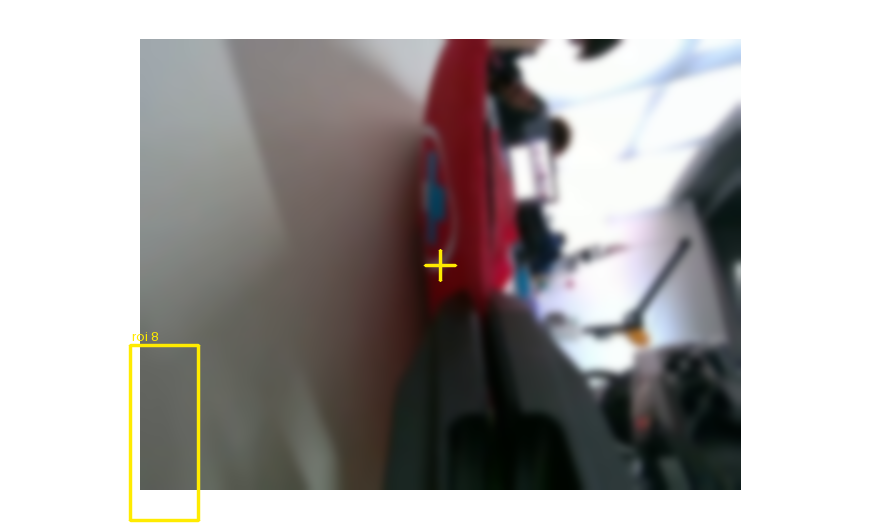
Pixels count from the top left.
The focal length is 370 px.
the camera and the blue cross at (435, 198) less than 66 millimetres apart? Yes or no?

No

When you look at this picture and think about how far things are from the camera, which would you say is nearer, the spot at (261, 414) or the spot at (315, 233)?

The spot at (261, 414)

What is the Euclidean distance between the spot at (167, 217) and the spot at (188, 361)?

26 millimetres

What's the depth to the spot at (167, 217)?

65 millimetres

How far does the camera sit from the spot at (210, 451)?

66 millimetres

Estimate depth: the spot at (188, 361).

64 millimetres

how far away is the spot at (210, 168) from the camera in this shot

74 millimetres

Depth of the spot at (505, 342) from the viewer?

68 millimetres

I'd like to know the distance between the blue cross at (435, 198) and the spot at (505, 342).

70 millimetres

